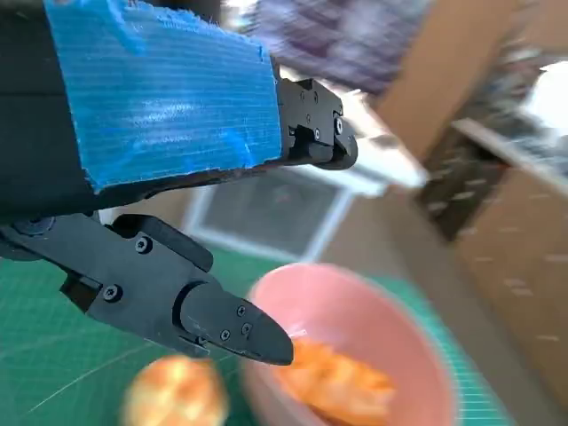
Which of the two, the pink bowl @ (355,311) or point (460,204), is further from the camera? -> Point (460,204) is deeper.
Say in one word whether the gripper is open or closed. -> Open
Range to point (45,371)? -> That's 0.27 meters.
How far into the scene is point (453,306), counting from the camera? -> Approximately 2.06 meters.
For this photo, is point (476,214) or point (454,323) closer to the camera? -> Going with point (454,323).
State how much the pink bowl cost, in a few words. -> Can't tell from the photo.
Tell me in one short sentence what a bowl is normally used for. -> A bowl is normally used for holding food.
